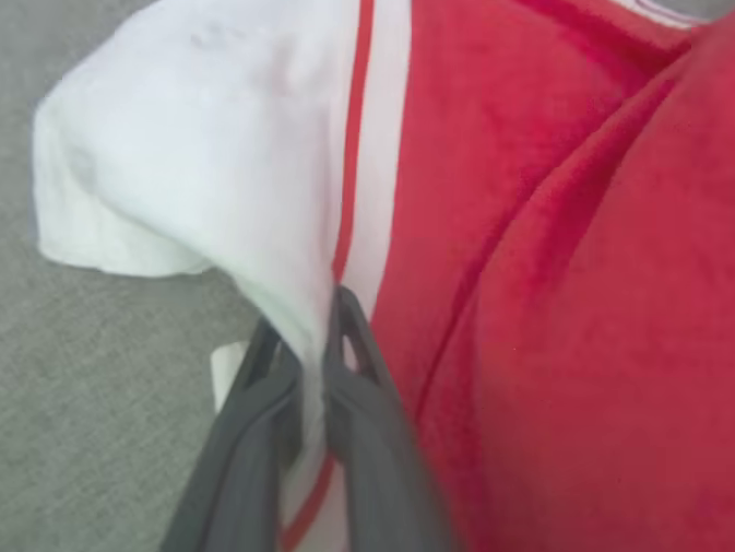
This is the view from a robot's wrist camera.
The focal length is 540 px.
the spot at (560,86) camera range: 14.2 centimeters
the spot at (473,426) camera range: 11.5 centimeters
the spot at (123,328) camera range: 13.4 centimeters
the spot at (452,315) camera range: 12.7 centimeters
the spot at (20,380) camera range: 12.9 centimeters
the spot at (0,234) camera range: 14.1 centimeters
